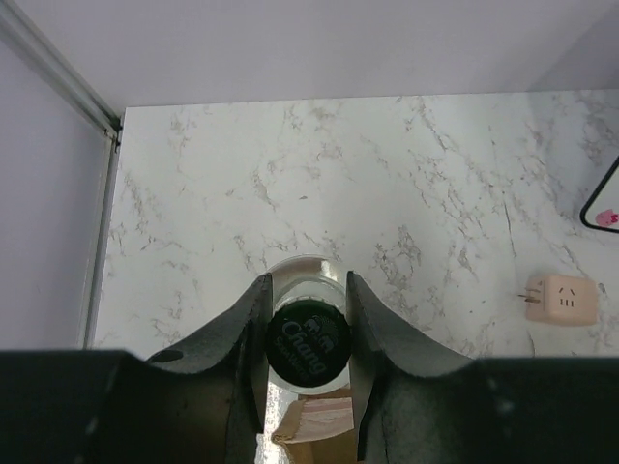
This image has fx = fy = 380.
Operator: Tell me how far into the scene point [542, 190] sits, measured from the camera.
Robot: 55.5 cm or so.
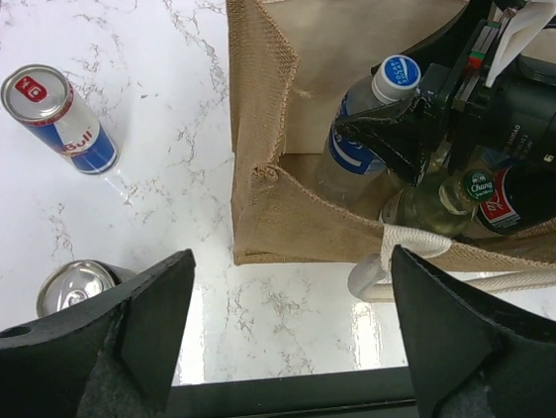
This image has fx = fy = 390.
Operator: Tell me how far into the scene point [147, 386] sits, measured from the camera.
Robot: 10.4 cm or so.
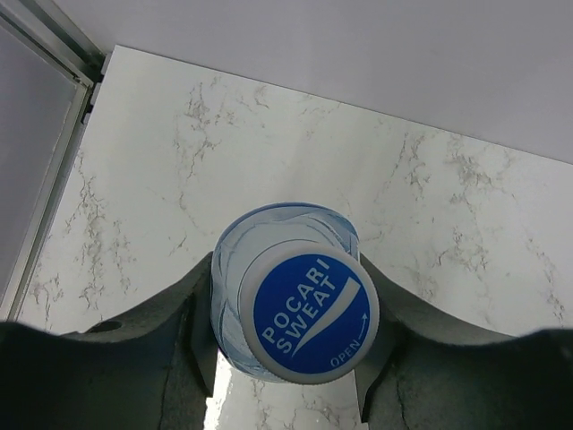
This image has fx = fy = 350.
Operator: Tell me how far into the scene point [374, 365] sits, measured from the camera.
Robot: 10.3 cm or so.
